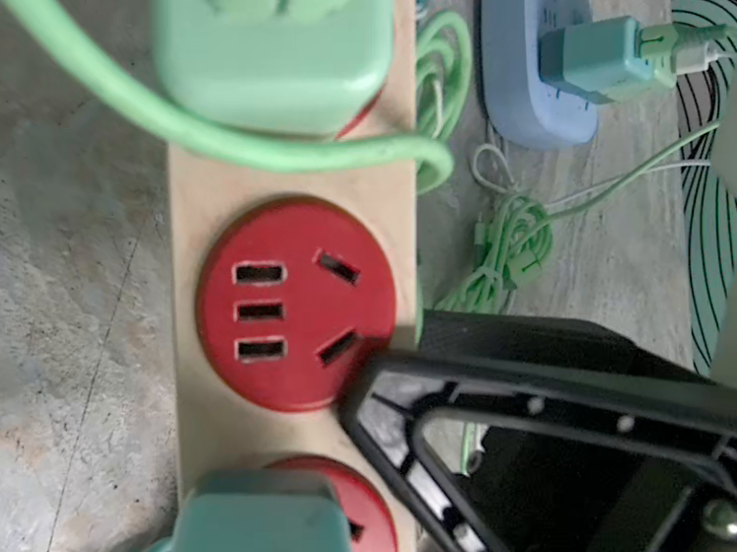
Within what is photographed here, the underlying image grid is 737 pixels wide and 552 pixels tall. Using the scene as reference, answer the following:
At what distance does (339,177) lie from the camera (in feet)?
0.38

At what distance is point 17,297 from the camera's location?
7.58 inches

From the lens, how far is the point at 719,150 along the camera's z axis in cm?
16.6

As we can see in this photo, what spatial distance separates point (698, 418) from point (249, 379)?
0.08 metres

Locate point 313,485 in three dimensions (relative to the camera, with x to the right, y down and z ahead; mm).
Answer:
(-10, 34, 115)

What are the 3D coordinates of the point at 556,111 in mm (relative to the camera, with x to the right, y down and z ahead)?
(104, -89, 408)

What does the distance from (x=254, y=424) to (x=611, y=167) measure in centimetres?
47.7

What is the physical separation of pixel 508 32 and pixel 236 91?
331mm

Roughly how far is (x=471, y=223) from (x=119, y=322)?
0.741ft

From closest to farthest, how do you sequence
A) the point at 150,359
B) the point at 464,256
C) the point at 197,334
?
1. the point at 197,334
2. the point at 150,359
3. the point at 464,256

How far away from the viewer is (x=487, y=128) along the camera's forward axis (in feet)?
1.34

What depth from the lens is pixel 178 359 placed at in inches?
4.52

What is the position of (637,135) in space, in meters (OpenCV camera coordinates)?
(0.211, -0.107, 0.585)

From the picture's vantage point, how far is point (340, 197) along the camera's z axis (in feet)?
0.39

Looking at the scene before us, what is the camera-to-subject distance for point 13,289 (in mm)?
191

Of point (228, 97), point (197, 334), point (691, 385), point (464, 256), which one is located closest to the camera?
point (228, 97)

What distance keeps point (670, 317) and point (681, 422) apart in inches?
21.15

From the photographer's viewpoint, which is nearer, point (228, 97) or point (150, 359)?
point (228, 97)

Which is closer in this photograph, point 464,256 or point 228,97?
point 228,97

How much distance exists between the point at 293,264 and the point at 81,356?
12.9 centimetres

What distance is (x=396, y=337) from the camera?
12.6 centimetres

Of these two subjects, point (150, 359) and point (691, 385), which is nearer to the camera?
point (691, 385)

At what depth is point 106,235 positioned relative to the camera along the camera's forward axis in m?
0.22
